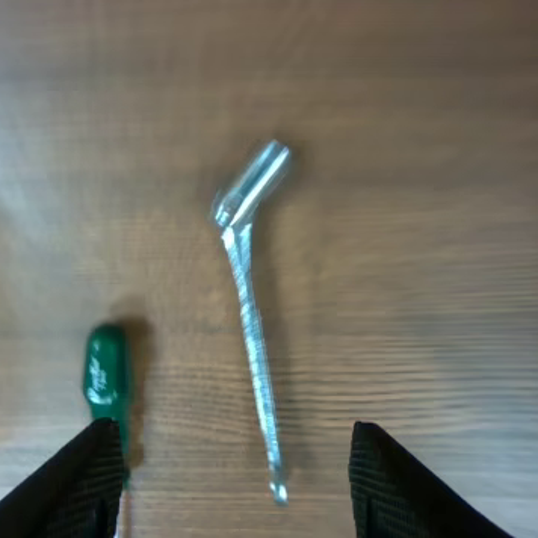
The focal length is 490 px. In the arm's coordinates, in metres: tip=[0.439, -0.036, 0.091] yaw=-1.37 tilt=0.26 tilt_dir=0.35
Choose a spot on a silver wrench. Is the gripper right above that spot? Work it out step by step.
Silver wrench: at (234, 203)
Spot straight below the gripper: (246, 308)
Offset right in the picture ~ -0.005 m
Offset up in the picture ~ 0.042 m
Picture right, in the arm's axes = (cos(yaw), sin(yaw)) = (cos(-1.37), sin(-1.37)) = (0.199, -0.980)
Picture up, in the arm's axes = (-sin(yaw), cos(yaw)) = (0.980, 0.199)
Move = offset right * picture right + offset up * picture up = -0.005 * (0.199, -0.980) + 0.042 * (0.980, 0.199) = (0.040, 0.013) m
New position = tip + move = (0.439, -0.036) + (0.040, 0.013) = (0.479, -0.023) m
Distance to move = sqrt(0.040**2 + 0.013**2) = 0.042 m
Lined up (within 0.02 m)? 0.042 >= 0.02, so no
